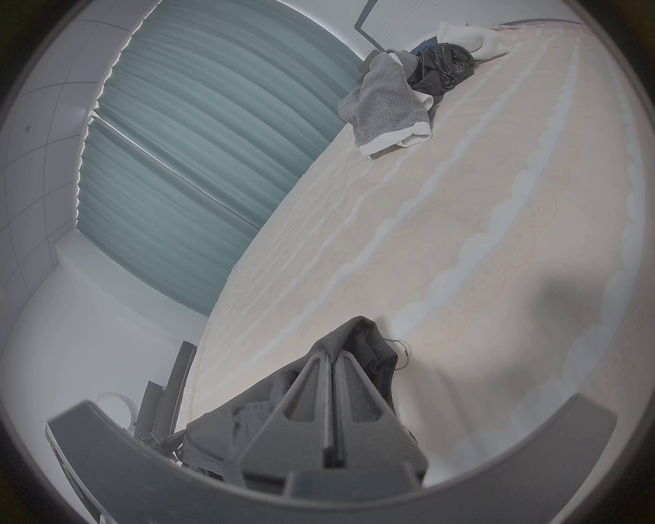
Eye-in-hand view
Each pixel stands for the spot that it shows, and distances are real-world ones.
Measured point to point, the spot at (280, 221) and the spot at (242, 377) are 22 inches apart.
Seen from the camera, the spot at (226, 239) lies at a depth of 64 inches.
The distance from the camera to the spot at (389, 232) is 6 inches.
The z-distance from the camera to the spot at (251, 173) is 52 inches.
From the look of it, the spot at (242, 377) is 9 inches from the camera.
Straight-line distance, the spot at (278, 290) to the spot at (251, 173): 56 inches.
